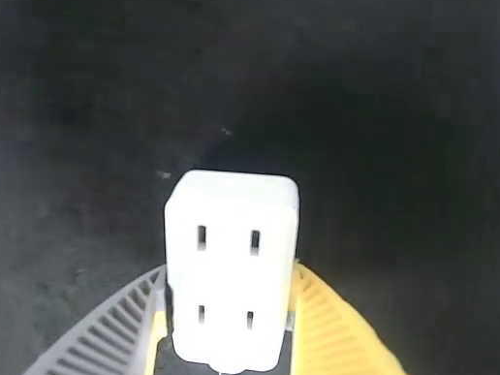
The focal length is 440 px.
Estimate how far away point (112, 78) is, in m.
0.123
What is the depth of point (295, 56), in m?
0.115
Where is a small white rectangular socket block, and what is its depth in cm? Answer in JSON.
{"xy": [230, 222], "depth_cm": 10.3}
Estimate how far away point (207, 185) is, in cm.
10.7
